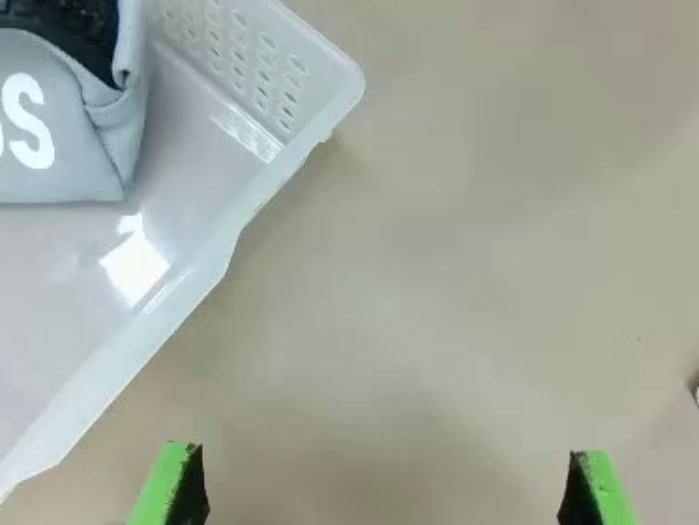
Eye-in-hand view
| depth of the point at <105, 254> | 251 millimetres. |
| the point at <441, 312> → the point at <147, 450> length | 126 millimetres. |
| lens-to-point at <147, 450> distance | 242 millimetres. |
